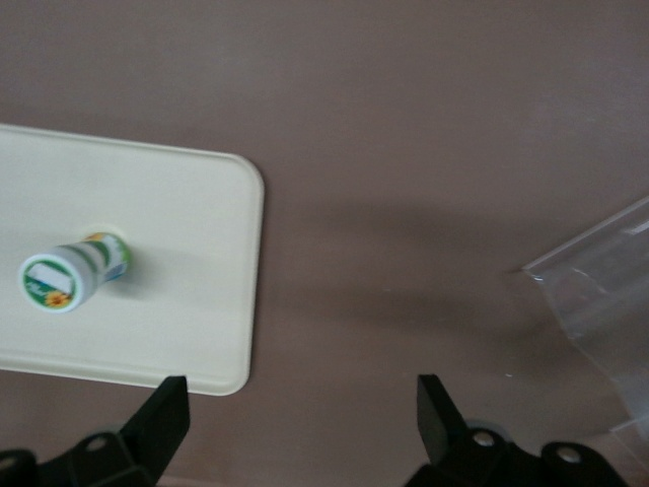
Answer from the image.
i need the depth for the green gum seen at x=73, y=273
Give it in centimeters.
32.5cm
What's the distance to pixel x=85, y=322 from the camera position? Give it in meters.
0.429m
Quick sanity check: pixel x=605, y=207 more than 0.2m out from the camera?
yes
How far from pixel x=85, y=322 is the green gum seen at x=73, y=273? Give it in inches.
5.2in
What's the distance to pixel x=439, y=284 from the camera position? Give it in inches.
16.2in
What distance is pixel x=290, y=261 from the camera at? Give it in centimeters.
40.7cm
